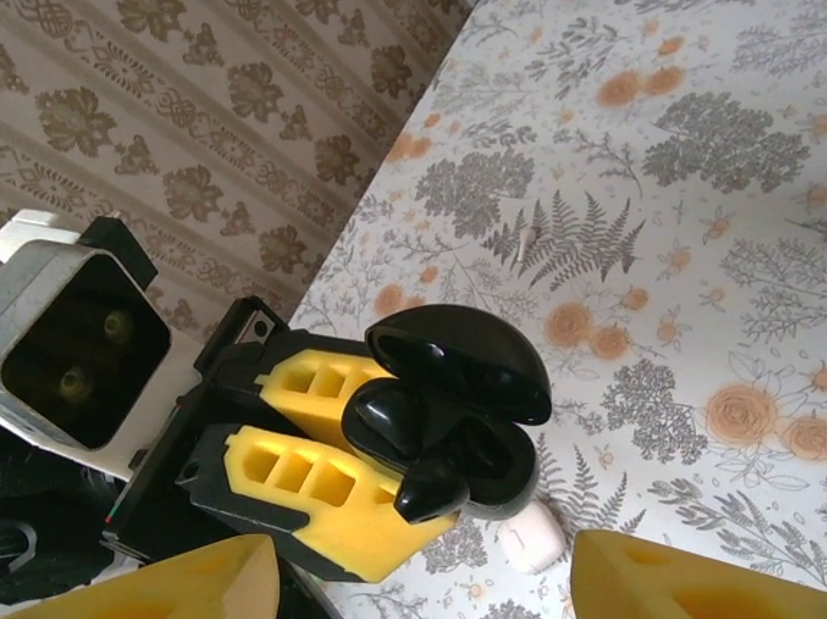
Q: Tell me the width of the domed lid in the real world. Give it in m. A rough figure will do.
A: Looks like 0.02 meters.
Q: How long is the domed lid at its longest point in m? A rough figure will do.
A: Roughly 0.04 meters.
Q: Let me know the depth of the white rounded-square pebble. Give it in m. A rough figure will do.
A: 0.40 meters.
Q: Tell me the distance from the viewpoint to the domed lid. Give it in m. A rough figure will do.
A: The depth is 0.12 meters.
